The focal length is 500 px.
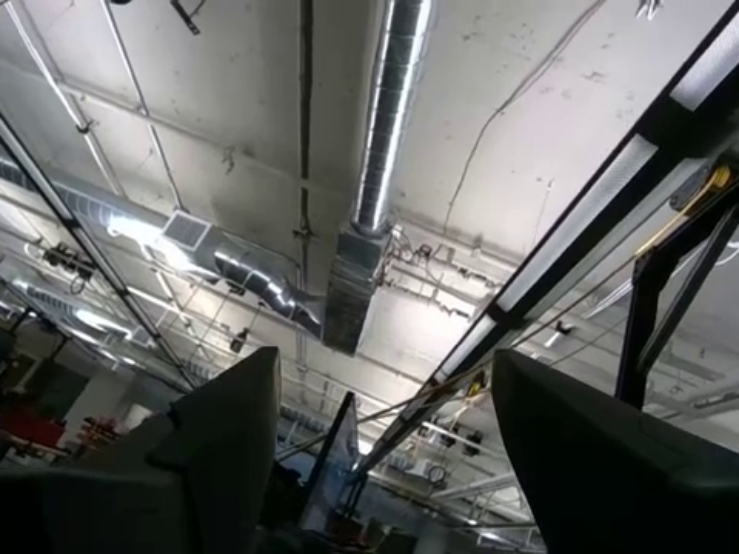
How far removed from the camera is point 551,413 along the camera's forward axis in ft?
0.272

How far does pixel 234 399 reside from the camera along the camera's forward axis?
78 mm

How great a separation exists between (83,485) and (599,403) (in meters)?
0.072

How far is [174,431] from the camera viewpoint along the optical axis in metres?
0.065

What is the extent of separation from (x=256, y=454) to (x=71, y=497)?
49 mm

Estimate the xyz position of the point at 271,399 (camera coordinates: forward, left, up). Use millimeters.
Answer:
(92, 18, -23)

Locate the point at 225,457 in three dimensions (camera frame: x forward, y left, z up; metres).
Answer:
(0.069, 0.020, -0.025)

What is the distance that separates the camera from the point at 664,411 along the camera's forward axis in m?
3.338

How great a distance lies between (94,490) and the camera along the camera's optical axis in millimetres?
39

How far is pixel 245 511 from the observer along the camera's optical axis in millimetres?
79

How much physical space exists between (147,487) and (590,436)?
5.9 centimetres

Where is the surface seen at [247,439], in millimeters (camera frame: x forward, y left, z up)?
(78, 19, -26)

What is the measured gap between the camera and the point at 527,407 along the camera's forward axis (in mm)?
91

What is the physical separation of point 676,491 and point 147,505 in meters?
0.058

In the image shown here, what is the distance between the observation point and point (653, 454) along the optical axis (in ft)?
0.209

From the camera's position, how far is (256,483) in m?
0.084

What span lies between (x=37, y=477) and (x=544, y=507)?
0.079 metres
